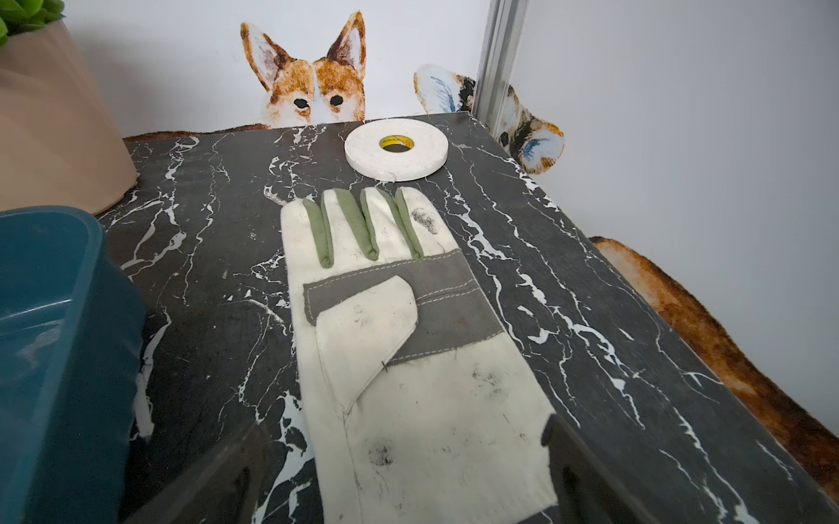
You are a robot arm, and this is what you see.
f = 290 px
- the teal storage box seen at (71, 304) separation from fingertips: 155 mm
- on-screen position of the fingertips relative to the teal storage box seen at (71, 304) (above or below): below
